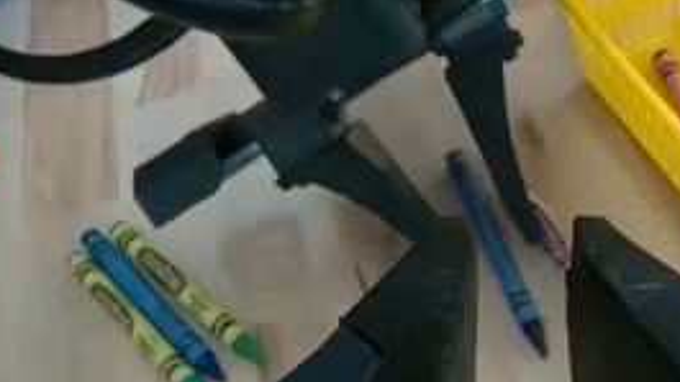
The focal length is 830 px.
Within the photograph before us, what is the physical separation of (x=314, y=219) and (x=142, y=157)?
0.09 m

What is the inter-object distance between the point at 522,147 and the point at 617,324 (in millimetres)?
261

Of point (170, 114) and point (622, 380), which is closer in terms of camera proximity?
point (622, 380)

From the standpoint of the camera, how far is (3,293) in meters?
0.36

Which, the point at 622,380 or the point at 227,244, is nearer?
the point at 622,380

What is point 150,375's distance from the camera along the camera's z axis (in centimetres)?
32.1

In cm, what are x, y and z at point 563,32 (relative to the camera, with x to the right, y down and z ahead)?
(10.1, -7.2, 36.5)

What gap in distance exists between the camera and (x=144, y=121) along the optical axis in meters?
0.39

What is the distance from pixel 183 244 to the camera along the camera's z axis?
0.35 m

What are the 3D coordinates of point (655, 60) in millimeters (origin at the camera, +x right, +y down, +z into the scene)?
(131, -54, 331)

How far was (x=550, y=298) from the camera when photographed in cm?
29.7

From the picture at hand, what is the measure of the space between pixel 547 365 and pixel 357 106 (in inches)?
5.72

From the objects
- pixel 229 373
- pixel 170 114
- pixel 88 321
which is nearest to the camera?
pixel 229 373

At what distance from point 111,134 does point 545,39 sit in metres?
0.20

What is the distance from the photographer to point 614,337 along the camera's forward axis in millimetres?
82

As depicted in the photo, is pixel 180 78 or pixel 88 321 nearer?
pixel 88 321

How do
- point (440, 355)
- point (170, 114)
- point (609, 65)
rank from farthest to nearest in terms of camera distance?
1. point (170, 114)
2. point (609, 65)
3. point (440, 355)

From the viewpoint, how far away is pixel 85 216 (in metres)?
0.37

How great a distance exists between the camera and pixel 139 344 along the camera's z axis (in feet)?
1.07

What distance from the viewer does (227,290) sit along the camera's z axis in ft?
1.09

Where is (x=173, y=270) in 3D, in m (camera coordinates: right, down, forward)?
(-0.062, 0.030, 0.337)

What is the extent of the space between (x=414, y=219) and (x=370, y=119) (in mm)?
76

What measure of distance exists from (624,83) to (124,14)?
26.6 cm
